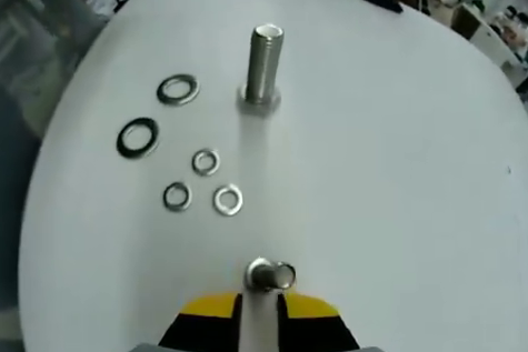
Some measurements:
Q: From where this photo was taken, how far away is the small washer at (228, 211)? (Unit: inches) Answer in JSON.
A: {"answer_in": 5.5}
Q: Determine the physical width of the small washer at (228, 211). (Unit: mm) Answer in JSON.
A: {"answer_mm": 18}
